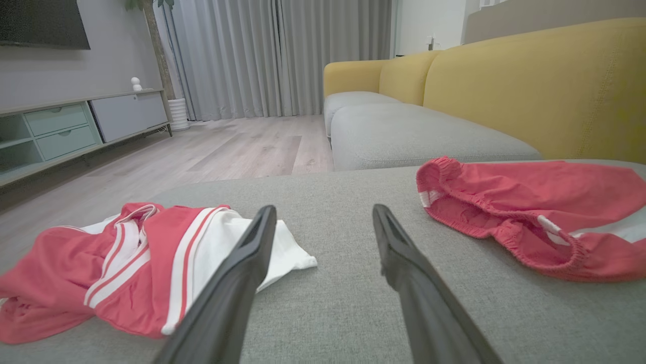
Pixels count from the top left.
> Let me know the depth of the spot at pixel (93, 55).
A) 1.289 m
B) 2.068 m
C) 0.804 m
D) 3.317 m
B
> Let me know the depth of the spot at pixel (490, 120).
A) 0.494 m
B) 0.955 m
B
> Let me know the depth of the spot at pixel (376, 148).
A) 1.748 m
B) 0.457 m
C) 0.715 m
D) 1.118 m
C
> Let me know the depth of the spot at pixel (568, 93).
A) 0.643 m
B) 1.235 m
A
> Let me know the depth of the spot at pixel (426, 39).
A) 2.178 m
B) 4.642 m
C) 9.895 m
A
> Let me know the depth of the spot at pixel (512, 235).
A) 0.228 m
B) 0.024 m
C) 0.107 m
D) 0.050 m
A
